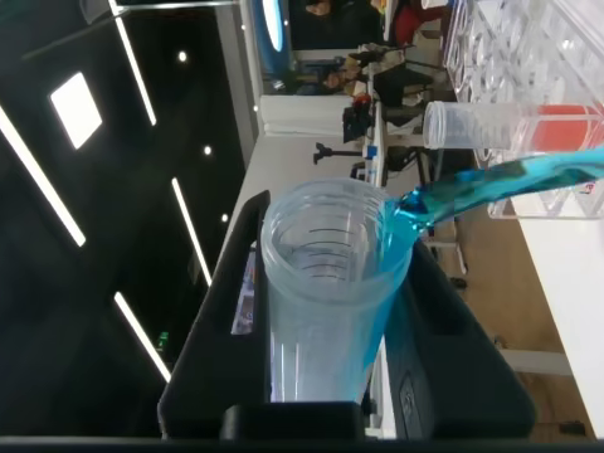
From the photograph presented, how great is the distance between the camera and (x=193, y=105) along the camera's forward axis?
4690 mm

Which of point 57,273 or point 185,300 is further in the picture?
point 185,300

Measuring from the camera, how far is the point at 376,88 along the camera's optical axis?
3475 mm

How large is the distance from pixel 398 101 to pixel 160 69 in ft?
8.132

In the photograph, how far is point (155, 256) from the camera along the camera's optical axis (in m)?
4.221

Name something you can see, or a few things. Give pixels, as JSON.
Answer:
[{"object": "tube", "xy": [324, 290]}]

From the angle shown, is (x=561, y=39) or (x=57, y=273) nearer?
(x=561, y=39)

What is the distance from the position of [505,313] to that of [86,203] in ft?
10.826

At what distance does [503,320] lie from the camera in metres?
2.269

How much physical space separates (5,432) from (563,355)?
11.924ft

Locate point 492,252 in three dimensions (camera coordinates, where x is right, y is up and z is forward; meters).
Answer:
(1.139, -0.155, 2.473)

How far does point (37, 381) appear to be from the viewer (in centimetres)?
312.4

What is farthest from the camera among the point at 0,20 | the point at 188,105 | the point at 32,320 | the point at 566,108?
the point at 188,105

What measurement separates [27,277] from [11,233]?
0.360 m

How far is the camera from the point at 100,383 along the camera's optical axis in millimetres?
3649

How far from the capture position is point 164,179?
430.3 centimetres

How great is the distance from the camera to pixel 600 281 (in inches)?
11.31

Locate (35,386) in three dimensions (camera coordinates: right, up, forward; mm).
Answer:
(-2114, -1275, 3116)
